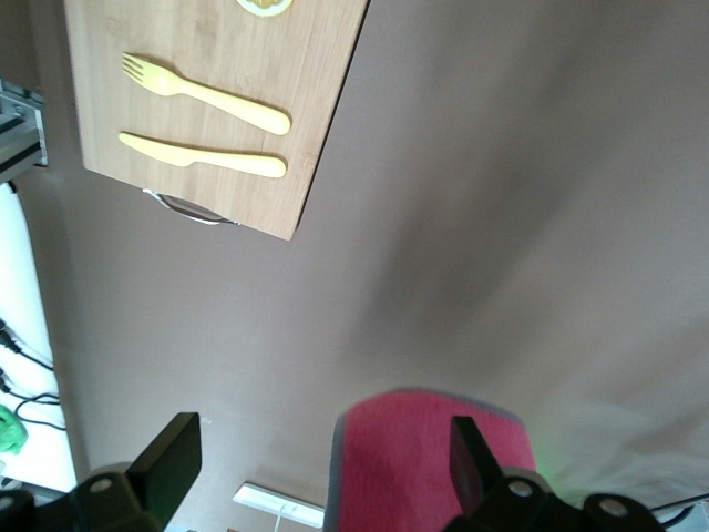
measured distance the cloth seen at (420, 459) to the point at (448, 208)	29.9 cm.
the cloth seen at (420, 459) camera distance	20.3 cm.
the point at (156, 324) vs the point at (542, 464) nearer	The point at (156, 324).
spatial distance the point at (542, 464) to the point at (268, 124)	71.8 cm.
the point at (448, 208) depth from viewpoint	45.1 cm.
